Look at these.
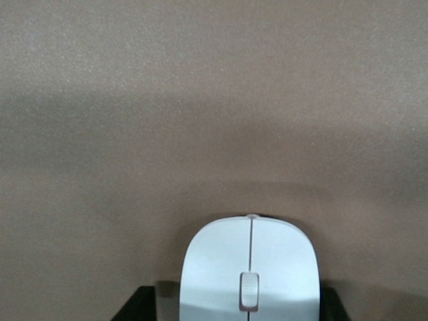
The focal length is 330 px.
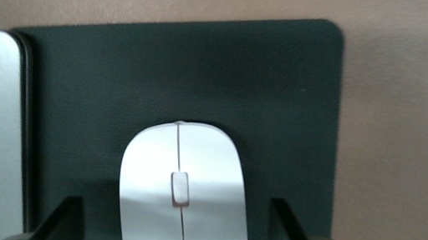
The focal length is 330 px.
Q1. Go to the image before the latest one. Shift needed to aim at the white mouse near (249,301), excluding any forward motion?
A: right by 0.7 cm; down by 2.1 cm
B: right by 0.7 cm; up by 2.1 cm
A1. B: right by 0.7 cm; up by 2.1 cm

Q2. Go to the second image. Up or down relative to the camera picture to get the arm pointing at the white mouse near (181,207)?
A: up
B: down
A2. A: up

